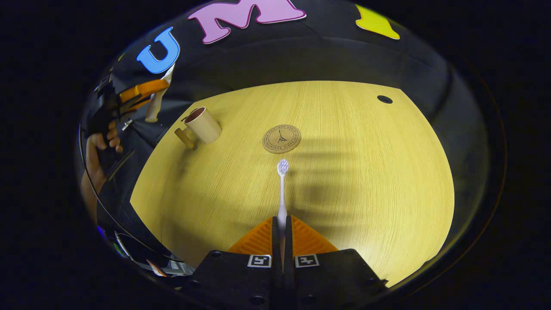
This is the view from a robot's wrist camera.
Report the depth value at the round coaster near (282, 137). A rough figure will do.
Looks like 32 cm.
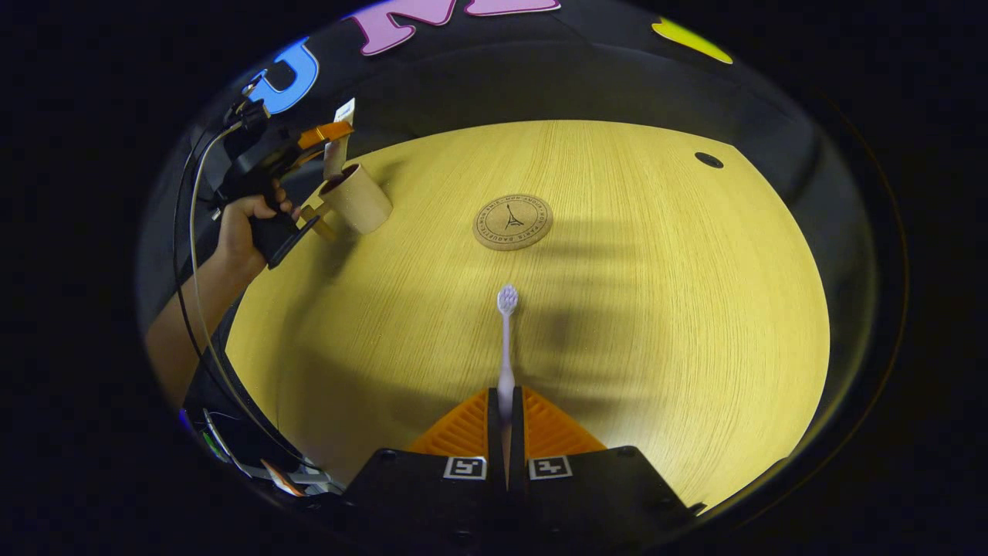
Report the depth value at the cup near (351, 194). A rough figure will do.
Looks like 28 cm.
